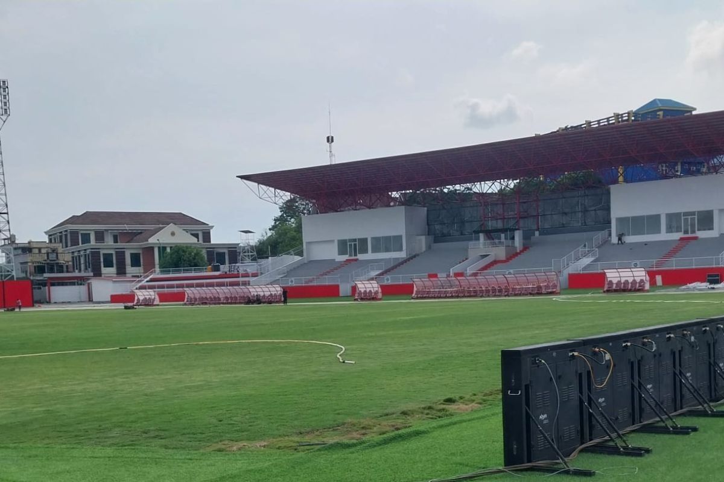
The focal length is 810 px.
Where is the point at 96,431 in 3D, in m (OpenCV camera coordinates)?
(-3.73, 2.68, 11.34)

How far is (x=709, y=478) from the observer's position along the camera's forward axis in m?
7.36

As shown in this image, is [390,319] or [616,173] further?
[616,173]

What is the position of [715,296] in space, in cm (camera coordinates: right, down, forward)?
(1611, 254, 3678)

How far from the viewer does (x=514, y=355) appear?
763cm

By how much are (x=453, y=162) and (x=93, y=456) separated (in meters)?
66.7

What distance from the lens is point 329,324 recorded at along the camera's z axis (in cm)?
3225

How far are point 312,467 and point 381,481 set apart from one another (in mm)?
963

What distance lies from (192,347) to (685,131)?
47834 mm

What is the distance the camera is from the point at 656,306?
31.4 metres

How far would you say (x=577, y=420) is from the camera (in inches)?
336

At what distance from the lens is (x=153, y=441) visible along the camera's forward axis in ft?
34.3

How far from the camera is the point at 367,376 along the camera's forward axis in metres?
15.6

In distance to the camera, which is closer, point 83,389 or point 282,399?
point 282,399

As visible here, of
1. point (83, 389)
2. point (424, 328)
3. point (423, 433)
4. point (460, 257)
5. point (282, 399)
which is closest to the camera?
point (423, 433)

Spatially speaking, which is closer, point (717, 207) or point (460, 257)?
point (717, 207)

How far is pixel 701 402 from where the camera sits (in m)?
10.4

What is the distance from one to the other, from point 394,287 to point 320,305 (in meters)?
13.7

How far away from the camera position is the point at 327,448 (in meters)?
9.40

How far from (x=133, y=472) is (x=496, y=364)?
29.8 feet

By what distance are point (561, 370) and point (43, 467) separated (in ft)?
19.2

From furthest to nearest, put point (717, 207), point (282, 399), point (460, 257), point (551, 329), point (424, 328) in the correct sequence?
1. point (460, 257)
2. point (717, 207)
3. point (424, 328)
4. point (551, 329)
5. point (282, 399)

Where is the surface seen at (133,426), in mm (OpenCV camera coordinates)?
(-3275, 2661, 11586)
